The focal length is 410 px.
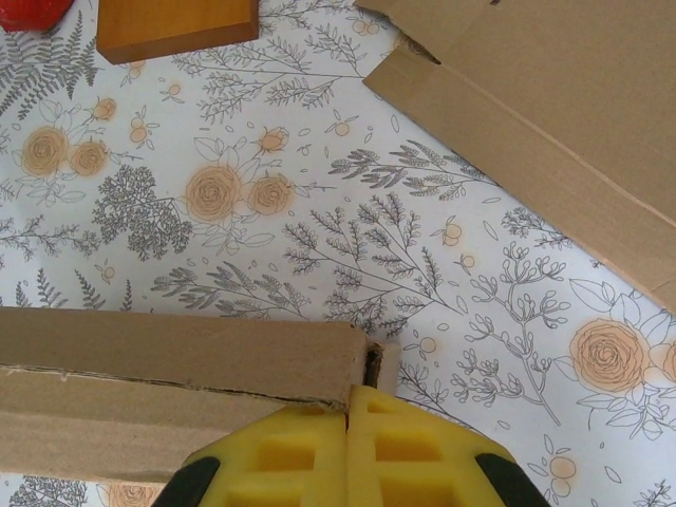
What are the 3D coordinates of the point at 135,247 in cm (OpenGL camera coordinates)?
(-14.3, 0.4, -28.5)

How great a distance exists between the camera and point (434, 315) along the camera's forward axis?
244 millimetres

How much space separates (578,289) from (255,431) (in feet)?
0.722

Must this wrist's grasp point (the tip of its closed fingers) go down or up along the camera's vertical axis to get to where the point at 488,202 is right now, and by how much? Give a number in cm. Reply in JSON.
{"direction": "up", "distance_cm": 6.7}

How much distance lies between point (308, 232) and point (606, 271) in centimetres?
17.7

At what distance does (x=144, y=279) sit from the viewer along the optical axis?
28.0 centimetres

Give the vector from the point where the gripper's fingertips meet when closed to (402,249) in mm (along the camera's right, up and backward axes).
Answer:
(37, 38, -160)

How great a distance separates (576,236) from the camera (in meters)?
0.232

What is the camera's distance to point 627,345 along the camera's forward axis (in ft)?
0.734

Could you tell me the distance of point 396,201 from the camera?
260 millimetres

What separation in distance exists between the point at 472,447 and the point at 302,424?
2.9 centimetres

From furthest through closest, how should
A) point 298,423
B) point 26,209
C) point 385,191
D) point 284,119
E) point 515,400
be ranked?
point 26,209 > point 284,119 > point 385,191 > point 515,400 > point 298,423

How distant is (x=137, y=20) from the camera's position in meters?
0.297

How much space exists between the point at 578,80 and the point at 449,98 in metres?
0.074

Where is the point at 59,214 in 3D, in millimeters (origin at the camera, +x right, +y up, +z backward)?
(-207, 28, -301)

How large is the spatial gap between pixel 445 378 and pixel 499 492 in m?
0.191

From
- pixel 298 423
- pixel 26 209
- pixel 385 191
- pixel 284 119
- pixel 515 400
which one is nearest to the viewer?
pixel 298 423

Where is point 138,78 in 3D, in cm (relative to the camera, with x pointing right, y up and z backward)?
(-15.3, 13.2, -31.0)

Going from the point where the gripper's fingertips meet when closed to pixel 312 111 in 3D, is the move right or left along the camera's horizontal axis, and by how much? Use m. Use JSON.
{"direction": "left", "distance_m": 0.021}

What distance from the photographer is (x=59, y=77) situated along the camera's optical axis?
1.060 ft

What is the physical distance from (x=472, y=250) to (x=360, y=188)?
8.0cm

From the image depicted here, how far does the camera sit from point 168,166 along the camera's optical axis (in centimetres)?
29.2

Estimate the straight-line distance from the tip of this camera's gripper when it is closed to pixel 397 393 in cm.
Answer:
15.7

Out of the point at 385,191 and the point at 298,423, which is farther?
the point at 385,191

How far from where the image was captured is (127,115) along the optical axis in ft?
1.003

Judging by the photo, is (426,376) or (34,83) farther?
(34,83)

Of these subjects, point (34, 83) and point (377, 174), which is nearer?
point (377, 174)
